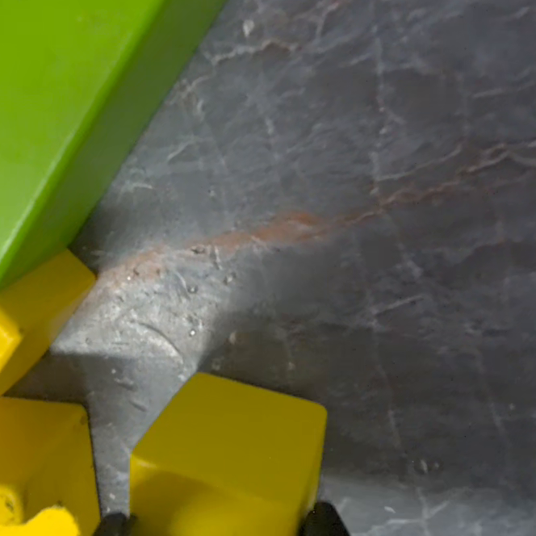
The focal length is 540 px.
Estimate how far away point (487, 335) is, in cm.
10.2
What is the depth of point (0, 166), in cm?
8.7
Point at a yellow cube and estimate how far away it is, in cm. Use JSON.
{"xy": [226, 460], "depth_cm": 9.4}
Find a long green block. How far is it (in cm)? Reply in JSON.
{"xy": [81, 3], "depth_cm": 7.6}
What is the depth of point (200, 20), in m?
0.09
